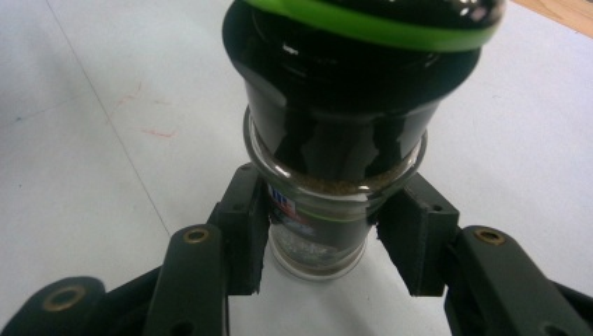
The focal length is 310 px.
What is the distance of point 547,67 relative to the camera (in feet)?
0.639

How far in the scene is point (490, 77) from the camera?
19.1cm

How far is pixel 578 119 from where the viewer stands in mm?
172

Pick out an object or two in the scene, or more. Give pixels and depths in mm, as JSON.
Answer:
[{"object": "spice jar", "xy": [329, 140], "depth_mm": 50}]

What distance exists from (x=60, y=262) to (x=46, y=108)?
0.101 meters

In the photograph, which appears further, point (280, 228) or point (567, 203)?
point (567, 203)

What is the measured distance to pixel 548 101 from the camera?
0.588 feet

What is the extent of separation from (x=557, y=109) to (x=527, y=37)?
0.069 metres

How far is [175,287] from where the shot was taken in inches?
2.05

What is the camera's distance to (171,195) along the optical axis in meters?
0.147

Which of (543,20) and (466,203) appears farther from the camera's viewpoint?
(543,20)

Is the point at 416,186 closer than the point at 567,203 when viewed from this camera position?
Yes

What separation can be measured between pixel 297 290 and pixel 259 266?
54mm

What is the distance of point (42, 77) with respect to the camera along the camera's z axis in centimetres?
19.2

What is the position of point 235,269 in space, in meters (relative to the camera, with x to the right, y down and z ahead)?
(-0.014, 0.024, 0.071)

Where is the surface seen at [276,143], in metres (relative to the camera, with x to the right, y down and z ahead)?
(-0.004, -0.004, 0.056)

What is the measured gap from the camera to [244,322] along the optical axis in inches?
4.62

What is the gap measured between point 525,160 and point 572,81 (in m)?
0.078
